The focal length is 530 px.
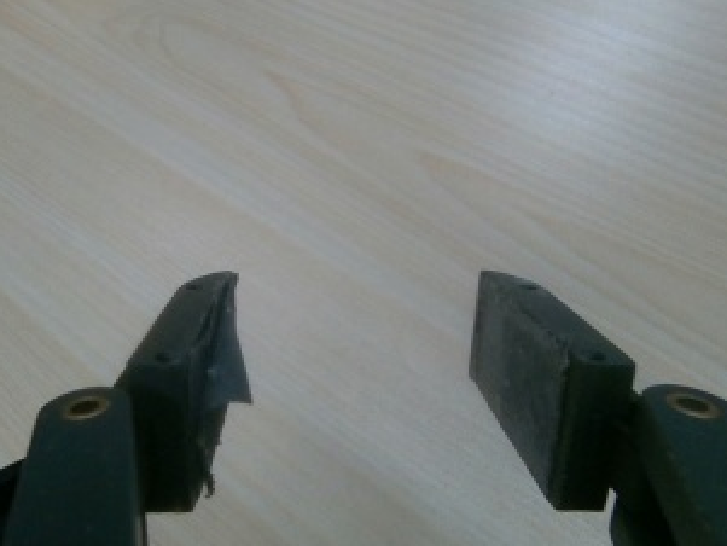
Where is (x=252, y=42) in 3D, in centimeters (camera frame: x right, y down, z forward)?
(-5.5, -11.3, 25.3)

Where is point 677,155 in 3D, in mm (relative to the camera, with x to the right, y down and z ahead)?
(126, -47, 226)

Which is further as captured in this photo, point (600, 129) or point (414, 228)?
point (600, 129)

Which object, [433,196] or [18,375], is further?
[433,196]

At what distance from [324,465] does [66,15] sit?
26.4cm

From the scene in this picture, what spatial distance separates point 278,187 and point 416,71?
9.0 centimetres

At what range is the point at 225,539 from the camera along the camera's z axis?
14.7 centimetres

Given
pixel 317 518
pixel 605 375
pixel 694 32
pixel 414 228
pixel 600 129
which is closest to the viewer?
pixel 605 375

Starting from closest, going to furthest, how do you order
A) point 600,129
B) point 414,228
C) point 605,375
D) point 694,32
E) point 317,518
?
point 605,375 < point 317,518 < point 414,228 < point 600,129 < point 694,32

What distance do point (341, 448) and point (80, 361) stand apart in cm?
9.4

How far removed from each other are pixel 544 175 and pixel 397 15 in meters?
0.12

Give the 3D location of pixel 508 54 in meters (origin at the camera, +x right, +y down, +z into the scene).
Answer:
(0.067, -0.102, 0.253)

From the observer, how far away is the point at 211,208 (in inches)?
8.05

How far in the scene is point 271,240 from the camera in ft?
0.65

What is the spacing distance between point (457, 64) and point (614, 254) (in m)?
0.11

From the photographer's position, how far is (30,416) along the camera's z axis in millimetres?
161

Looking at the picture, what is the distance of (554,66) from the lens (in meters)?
0.25

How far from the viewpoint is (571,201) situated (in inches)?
8.37

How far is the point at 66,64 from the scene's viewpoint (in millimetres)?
244

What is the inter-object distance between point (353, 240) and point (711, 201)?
13.8cm

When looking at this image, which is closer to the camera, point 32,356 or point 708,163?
point 32,356

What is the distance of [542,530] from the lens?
15.5cm

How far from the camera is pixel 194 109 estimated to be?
23.0 cm
